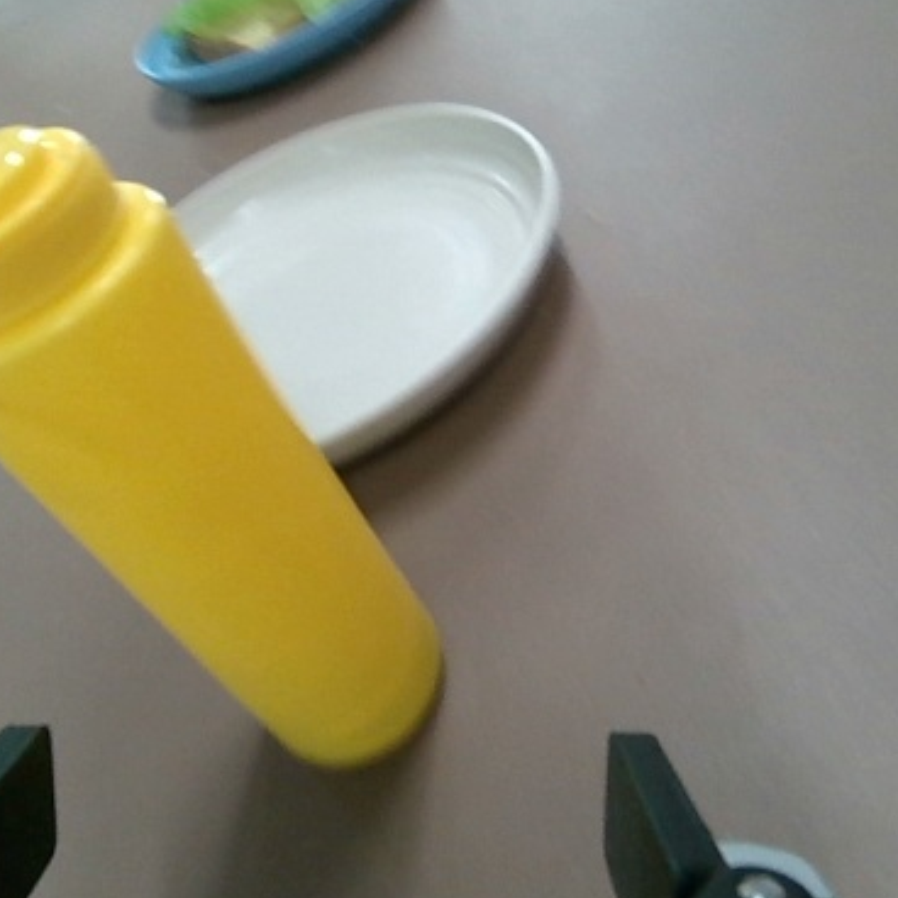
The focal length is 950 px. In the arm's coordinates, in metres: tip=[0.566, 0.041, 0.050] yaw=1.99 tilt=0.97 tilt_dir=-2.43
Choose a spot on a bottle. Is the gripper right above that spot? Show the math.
Bottle: at (71, 333)
Where the gripper would land: (452, 857)
Offset right in the image ~ -0.005 m
Offset up in the image ~ 0.030 m
Image right, in the arm's axes = (cos(yaw), sin(yaw)) = (cos(1.99), sin(1.99)) = (-0.407, 0.913)
Image up, in the arm's axes = (-sin(yaw), cos(yaw)) = (-0.913, -0.407)
Move = offset right * image right + offset up * image up = -0.005 * (-0.407, 0.913) + 0.030 * (-0.913, -0.407) = (-0.025, -0.017) m
Goal = tip + move = (0.566, 0.041) + (-0.025, -0.017) = (0.541, 0.024) m
Distance to move = sqrt((-0.025)**2 + (-0.017)**2) = 0.030 m
Lined up (within 0.02 m)? 0.030 >= 0.02, so no
